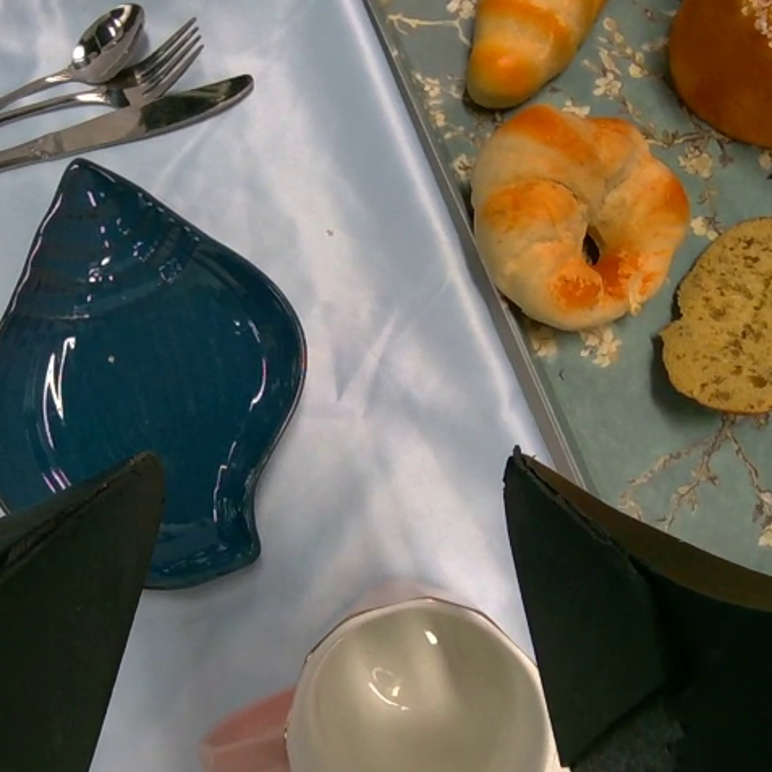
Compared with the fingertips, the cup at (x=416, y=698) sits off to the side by 3.3cm to the right.
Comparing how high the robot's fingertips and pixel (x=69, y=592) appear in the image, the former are higher.
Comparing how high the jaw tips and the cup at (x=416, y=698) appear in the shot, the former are higher.
